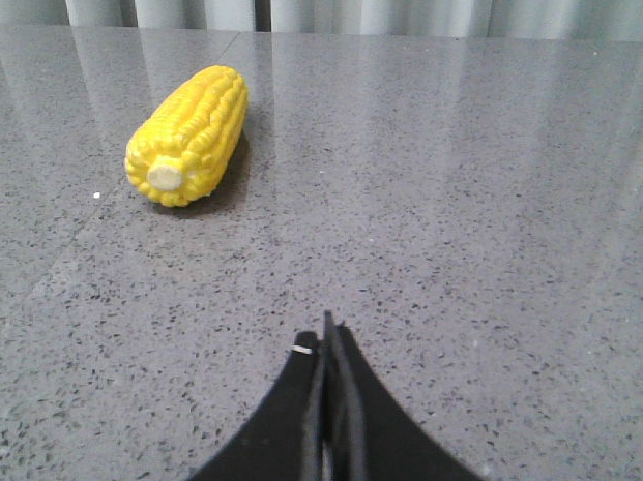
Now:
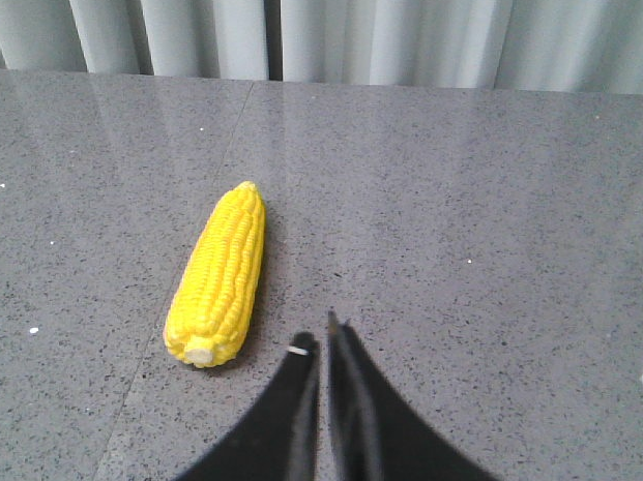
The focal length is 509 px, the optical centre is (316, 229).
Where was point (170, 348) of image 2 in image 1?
[132, 173]
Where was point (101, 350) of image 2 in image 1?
[54, 199]
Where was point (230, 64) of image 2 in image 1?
[216, 15]
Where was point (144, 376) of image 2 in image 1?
[101, 218]
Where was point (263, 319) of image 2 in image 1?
[243, 178]
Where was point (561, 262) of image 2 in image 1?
[574, 140]
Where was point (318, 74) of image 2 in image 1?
[307, 28]
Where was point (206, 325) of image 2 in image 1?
[173, 138]
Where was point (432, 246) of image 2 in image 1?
[432, 131]
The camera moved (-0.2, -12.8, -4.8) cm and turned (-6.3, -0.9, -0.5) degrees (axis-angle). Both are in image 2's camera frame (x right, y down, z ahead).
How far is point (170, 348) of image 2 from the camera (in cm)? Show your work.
Same point in image 1: (132, 173)
Lens distortion: small
Corrected for the turn = (132, 173) rotated by (6.3, 0.9, 0.5) degrees = (138, 114)
Parallax in y = 114 − 348 = -234 px
Pixels from centre = 114 − 229 = -115 px
Depth = (focal length × move down − pixels from centre × move ahead) / parallax = (509 × (-12.8) − (-115) × (-4.8)) / (-234) = (-6515.2 − 552) / (-234) = -7067.2 / (-234) = 30.2 cm
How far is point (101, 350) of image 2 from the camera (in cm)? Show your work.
Same point in image 1: (54, 199)
Lens distortion: small
Corrected for the turn = (54, 199) rotated by (6.3, 0.9, 0.5) degrees = (61, 140)
Parallax in y = 140 − 350 = -210 px
Pixels from centre = 140 − 229 = -89 px
Depth = (focal length × move down − pixels from centre × move ahead) / parallax = (509 × (-12.8) − (-89) × (-4.8)) / (-210) = (-6515.2 − 427.2) / (-210) = -6942.4 / (-210) = 33.1 cm
